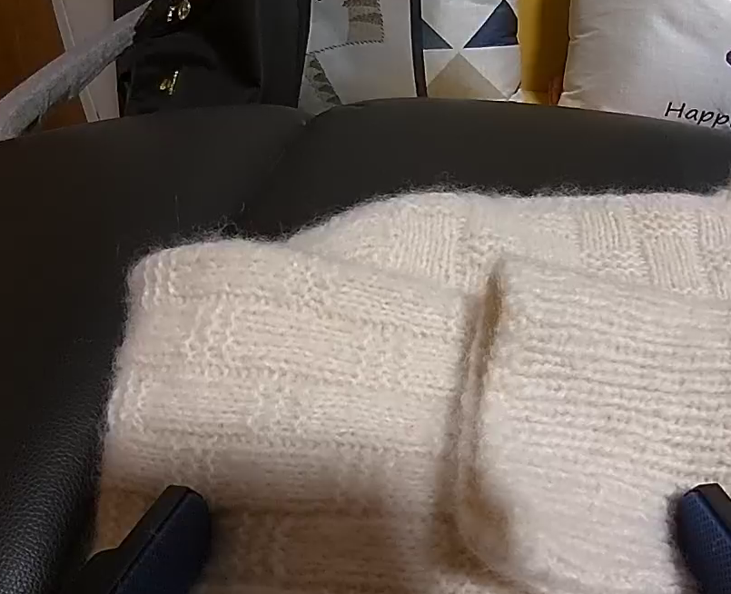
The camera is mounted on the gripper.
**Of the point at 300,7 and the point at 51,279, which one is farther from the camera?**
point at 300,7

**Order the point at 690,259 and the point at 665,151 by distance to the camera: which is closest?**
point at 690,259

**From where this photo was taken, how far away is the point at 28,536, in millimetres?**
134

**Which lies at the greater depth: the point at 186,529 or the point at 454,22?**
point at 454,22

**Could you work out the distance between the point at 28,536 and the point at 51,279, in millimetres?**
124

